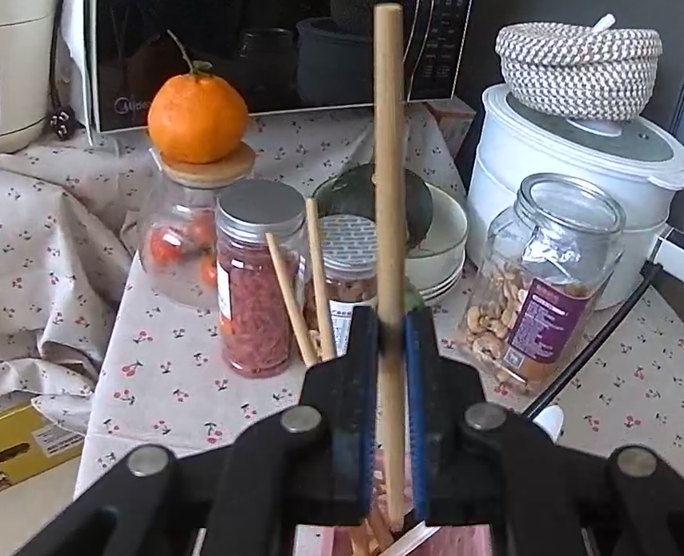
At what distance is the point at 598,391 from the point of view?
0.395 meters

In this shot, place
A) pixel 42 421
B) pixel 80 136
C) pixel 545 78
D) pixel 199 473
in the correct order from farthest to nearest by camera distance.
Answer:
1. pixel 42 421
2. pixel 80 136
3. pixel 545 78
4. pixel 199 473

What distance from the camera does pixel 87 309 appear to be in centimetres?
49.3

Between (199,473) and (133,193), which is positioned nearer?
(199,473)

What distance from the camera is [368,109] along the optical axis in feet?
2.030

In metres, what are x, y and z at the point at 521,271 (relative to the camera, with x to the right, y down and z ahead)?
(0.131, -0.002, 0.345)

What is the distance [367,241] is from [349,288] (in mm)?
35

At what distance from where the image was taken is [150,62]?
15.89 inches

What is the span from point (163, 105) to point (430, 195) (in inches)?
10.05

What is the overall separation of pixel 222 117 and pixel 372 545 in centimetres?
30.9

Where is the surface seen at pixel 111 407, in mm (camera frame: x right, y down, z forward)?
(-172, 102, 334)

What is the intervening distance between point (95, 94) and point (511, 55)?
0.395m

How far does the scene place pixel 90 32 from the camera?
1.210 ft

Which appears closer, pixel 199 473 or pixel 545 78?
pixel 199 473

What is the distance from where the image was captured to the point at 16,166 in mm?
416

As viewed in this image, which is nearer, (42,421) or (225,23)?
(225,23)

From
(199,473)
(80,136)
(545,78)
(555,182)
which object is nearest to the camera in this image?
(199,473)

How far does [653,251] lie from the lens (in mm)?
421

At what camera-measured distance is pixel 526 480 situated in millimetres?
66

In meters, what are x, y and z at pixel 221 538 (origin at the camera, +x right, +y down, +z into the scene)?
(-0.017, 0.035, 0.058)

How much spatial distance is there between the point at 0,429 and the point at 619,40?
2.597ft

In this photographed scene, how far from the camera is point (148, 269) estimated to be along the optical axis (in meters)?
0.433

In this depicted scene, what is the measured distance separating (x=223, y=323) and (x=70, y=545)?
305 mm
